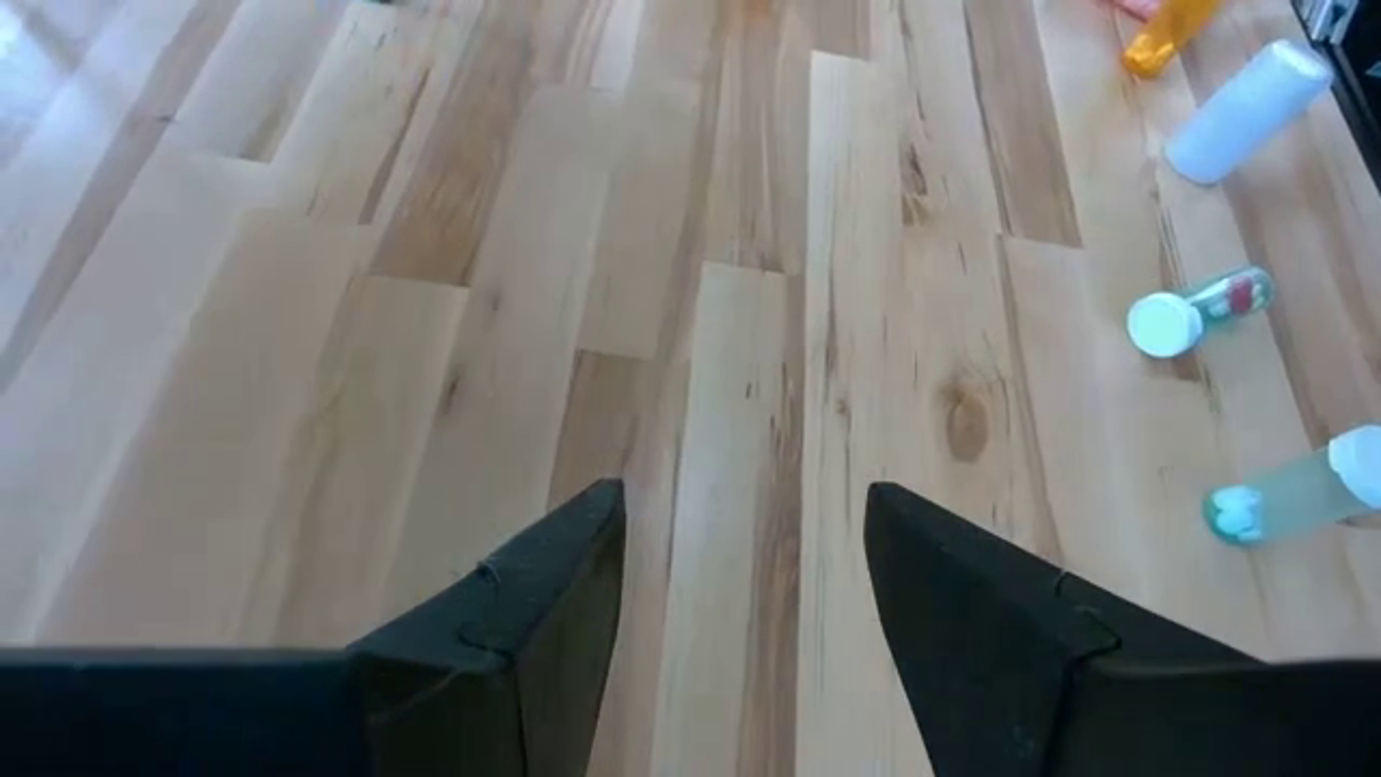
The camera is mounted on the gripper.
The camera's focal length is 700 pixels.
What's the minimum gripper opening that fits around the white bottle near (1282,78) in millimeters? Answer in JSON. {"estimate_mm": 31}
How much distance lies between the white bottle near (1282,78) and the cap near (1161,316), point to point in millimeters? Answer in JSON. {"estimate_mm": 131}
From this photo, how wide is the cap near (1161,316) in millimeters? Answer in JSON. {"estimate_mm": 28}
